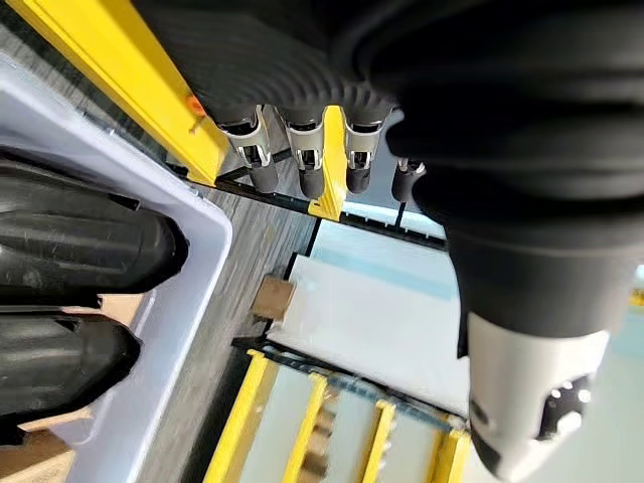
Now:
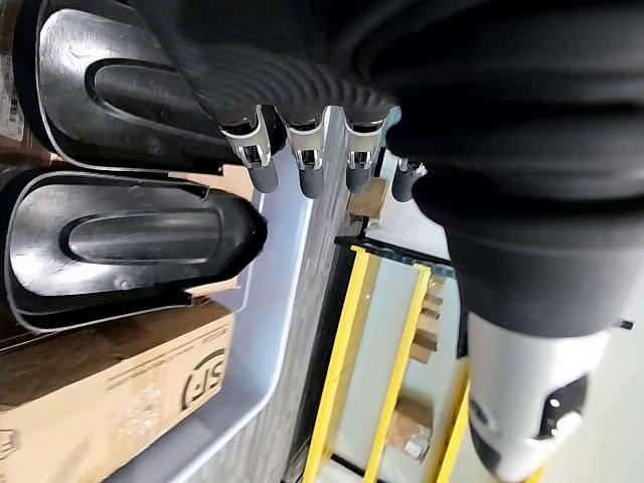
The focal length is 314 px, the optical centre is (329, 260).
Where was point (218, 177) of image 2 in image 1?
[95, 309]
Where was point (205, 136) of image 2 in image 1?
[95, 267]
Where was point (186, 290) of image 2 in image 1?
[22, 426]
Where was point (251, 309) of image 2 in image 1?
[100, 441]
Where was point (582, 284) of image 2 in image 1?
on the gripper
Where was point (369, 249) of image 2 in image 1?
[268, 354]
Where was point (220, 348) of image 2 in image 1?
out of view
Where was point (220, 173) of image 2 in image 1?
[98, 306]
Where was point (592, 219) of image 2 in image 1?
on the gripper
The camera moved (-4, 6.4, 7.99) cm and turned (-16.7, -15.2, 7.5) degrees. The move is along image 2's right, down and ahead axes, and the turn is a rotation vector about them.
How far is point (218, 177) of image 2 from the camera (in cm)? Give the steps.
Match in image 1: (95, 309)
Lens distortion: small
With the camera's turn undone = (95, 309) rotated by (16.7, 15.2, -7.5) degrees = (209, 237)
Disparity in y = 237 - 177 = 60 px
Pixels from centre = 237 - 260 = -23 px
Depth = (focal length * move down - pixels from centre * move ahead) / disparity = (314 * 6.4 - (-23) * 7.99) / 60 = (2009.6 - (-183.77)) / 60 = 2193.37 / 60 = 36.6 cm
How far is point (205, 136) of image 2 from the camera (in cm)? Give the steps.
Match in image 1: (95, 267)
Lens distortion: small
With the camera's turn undone = (95, 267) rotated by (16.7, 15.2, -7.5) degrees = (199, 201)
Disparity in y = 201 - 136 = 65 px
Pixels from centre = 201 - 260 = -59 px
Depth = (focal length * move down - pixels from centre * move ahead) / disparity = (314 * 6.4 - (-59) * 7.99) / 65 = (2009.6 - (-471.41)) / 65 = 2481.01 / 65 = 38.2 cm
